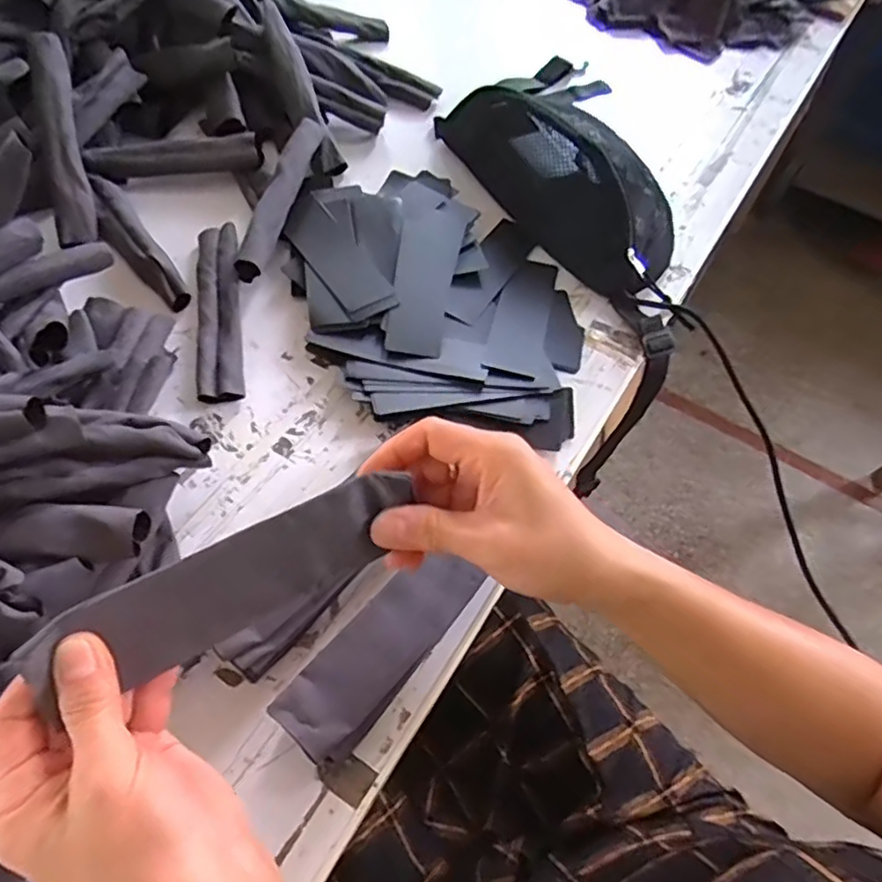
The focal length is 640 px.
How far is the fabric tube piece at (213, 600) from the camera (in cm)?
29.0
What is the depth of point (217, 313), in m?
0.53
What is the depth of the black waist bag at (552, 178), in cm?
61.2
